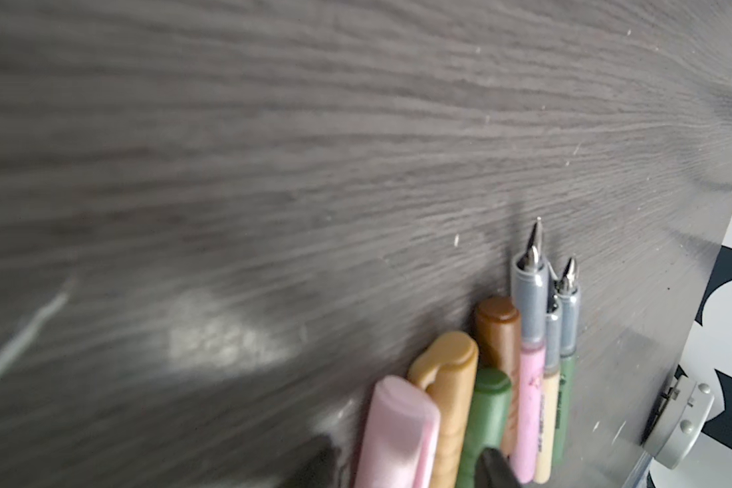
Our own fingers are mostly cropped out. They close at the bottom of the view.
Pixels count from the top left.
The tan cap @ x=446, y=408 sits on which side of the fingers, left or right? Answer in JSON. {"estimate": "right"}
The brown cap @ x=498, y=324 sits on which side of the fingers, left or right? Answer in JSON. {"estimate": "right"}
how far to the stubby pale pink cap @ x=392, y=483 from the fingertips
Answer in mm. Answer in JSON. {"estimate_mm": 3}
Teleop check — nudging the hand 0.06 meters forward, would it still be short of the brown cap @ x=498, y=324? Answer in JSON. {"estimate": false}
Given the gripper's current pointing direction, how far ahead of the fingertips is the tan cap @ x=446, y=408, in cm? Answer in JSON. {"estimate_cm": 1.4}
